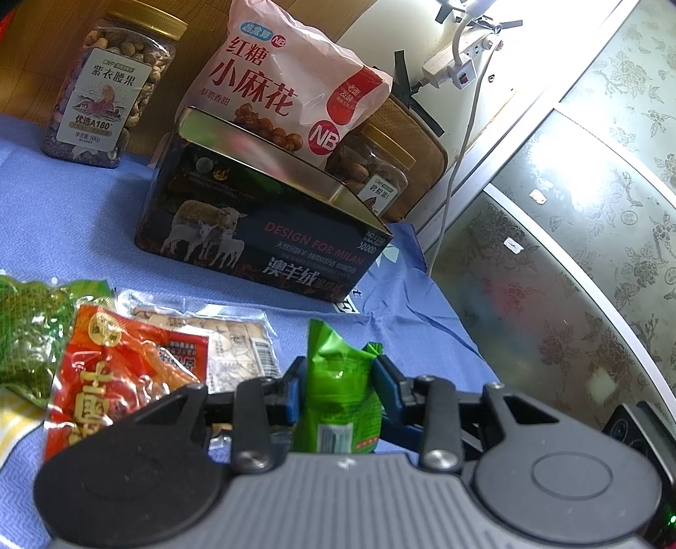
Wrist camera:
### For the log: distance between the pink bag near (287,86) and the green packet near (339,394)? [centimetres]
30.9 centimetres

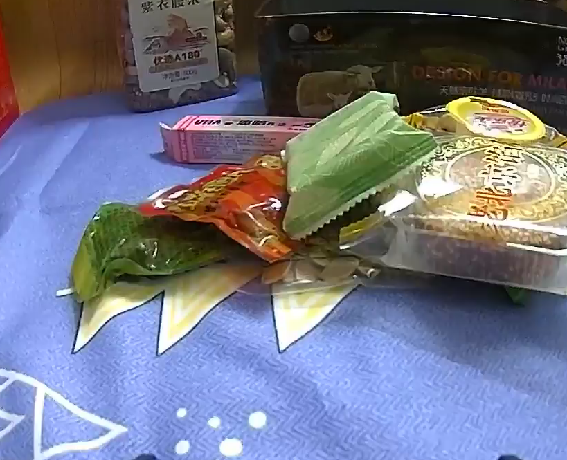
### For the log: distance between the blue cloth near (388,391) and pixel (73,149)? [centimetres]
27.8 centimetres

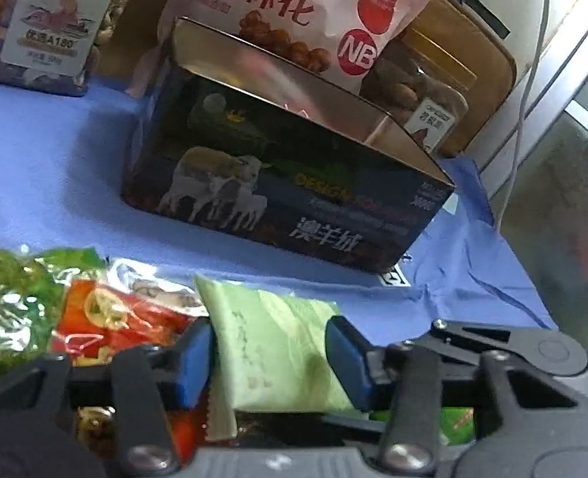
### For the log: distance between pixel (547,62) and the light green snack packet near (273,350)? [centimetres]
68.0 centimetres

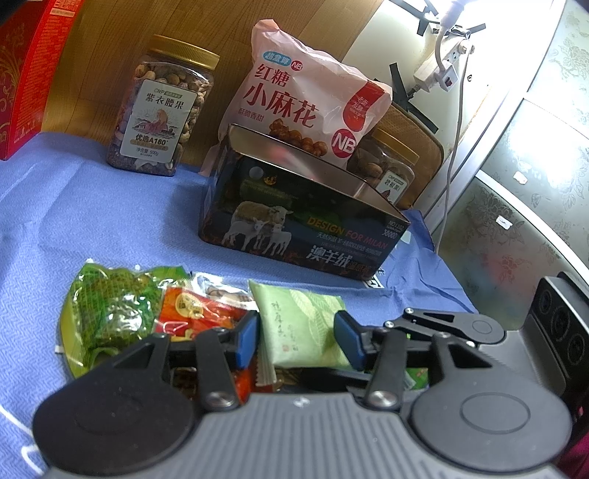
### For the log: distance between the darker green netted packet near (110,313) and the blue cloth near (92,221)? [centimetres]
9.5 centimetres

